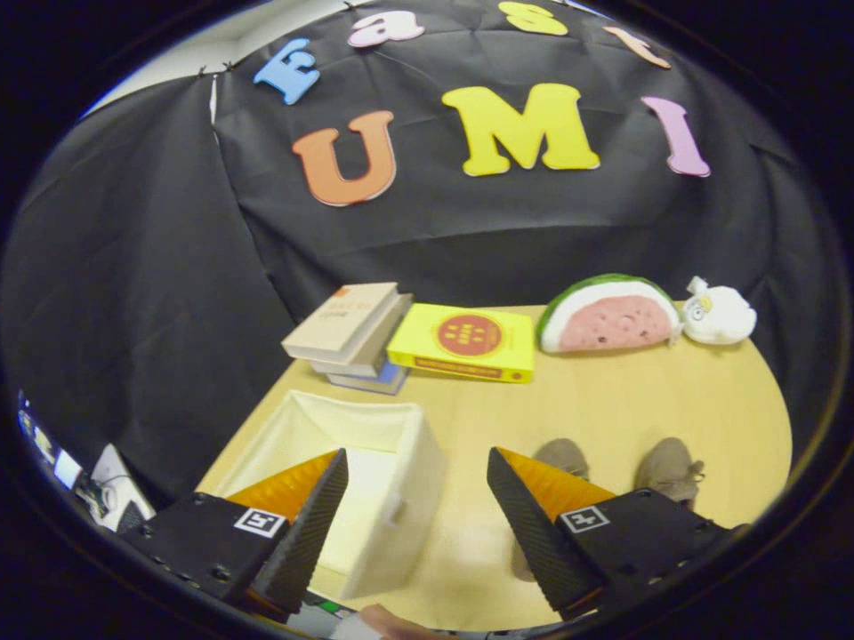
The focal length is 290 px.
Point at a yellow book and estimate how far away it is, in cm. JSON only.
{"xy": [457, 340], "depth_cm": 54.3}
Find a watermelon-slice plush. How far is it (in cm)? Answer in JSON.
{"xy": [616, 312], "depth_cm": 44.2}
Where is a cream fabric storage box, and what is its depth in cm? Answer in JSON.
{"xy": [382, 521], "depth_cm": 18.7}
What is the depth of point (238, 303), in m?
0.854
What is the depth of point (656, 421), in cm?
31.6
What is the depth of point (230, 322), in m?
0.831
